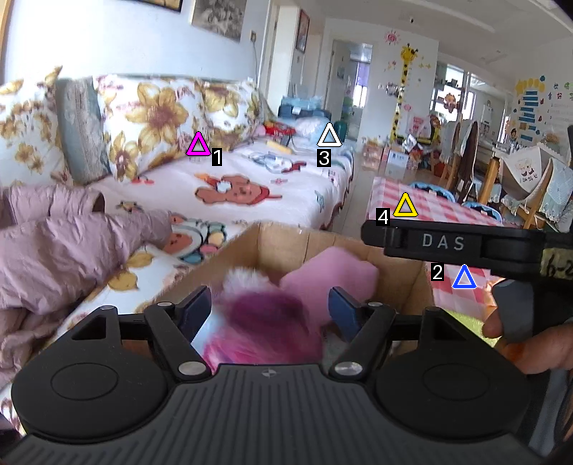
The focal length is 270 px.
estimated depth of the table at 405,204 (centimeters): 72.1
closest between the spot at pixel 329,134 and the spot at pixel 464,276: spot at pixel 464,276
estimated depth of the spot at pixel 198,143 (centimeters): 101.5
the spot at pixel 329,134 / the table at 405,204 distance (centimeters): 114.6
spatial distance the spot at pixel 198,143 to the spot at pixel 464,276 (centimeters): 100.7
